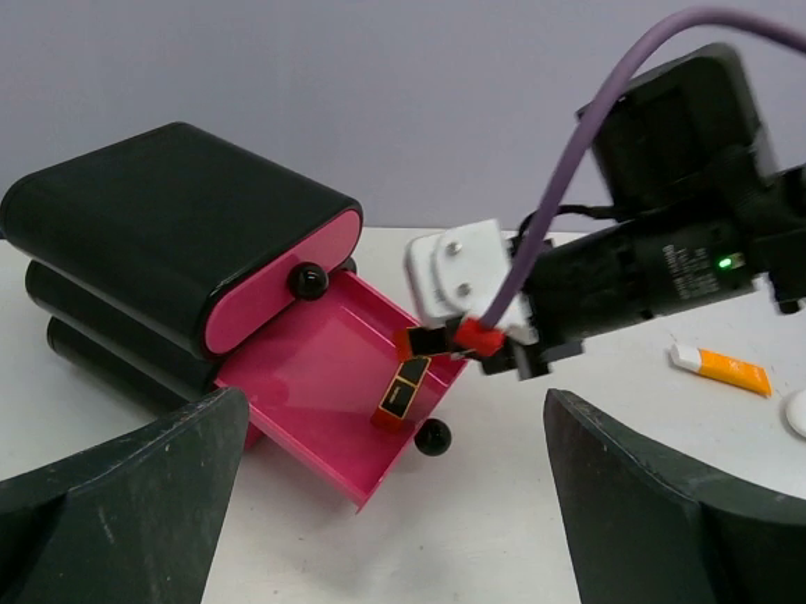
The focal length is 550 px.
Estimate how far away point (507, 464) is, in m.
0.508
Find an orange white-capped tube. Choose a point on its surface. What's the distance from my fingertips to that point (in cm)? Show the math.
Where the fingertips would meet: pixel (393, 401), depth ≈ 14.9 cm
Orange white-capped tube: pixel (712, 365), depth ≈ 63.3 cm
Ahead = object depth - fingertip depth = 63.3 - 14.9 = 48.4 cm
Right of the fingertips ≈ 35.4 cm
Down from the fingertips ≈ 1.3 cm
Distance = √(ahead² + right² + down²) = √(48.4² + 35.4² + 1.3²) = 60.0 cm
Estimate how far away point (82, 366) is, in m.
0.470
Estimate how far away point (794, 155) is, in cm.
82.6
